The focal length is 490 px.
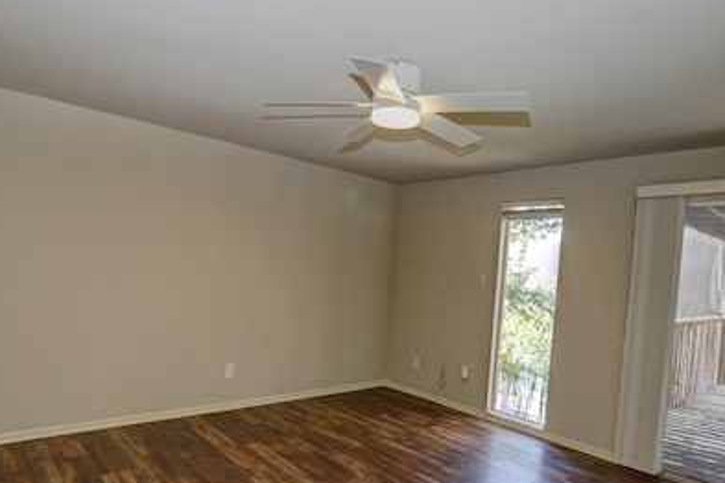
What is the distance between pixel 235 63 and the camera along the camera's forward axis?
8.93 feet

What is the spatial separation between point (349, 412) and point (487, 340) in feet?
5.10

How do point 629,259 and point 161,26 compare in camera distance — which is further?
point 629,259

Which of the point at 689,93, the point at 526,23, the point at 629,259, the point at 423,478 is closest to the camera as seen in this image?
the point at 526,23

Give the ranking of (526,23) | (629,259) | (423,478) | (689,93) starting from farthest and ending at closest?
(629,259)
(423,478)
(689,93)
(526,23)

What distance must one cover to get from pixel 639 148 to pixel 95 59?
12.2ft

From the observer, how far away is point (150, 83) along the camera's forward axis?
3.15 m

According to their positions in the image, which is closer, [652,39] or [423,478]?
[652,39]

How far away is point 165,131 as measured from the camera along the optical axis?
4198 millimetres

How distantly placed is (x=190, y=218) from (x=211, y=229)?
0.21 metres

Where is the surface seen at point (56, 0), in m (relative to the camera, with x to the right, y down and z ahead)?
(-1.31, -1.01, 2.21)

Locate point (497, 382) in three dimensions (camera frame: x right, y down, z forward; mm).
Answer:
(1357, 1436, 4759)

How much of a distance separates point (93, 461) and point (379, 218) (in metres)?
3.72

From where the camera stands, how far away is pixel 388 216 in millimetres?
5892

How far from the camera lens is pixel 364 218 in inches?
222

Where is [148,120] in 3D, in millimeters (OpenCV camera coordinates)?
(-1702, -939, 4024)

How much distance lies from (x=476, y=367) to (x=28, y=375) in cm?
386

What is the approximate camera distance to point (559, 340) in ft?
14.0

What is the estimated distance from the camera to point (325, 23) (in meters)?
2.20

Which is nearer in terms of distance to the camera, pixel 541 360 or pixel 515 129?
pixel 515 129

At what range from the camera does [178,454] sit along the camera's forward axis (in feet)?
11.1

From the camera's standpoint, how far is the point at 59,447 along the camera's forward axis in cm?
341

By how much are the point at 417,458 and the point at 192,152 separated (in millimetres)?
3169
